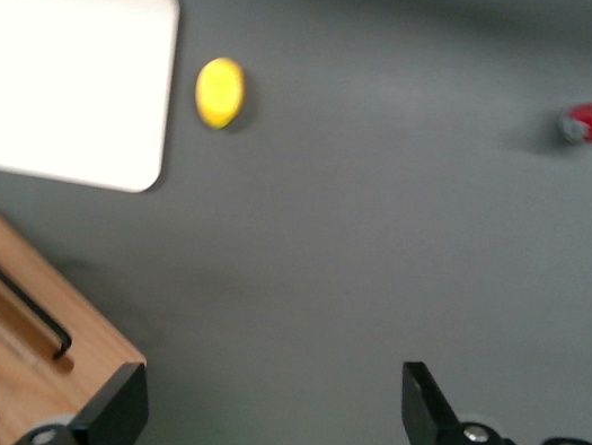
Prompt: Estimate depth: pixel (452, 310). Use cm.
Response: 64

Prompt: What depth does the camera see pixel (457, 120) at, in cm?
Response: 59

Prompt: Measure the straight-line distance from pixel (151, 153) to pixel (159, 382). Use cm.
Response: 36

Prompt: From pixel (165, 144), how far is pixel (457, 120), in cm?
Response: 40

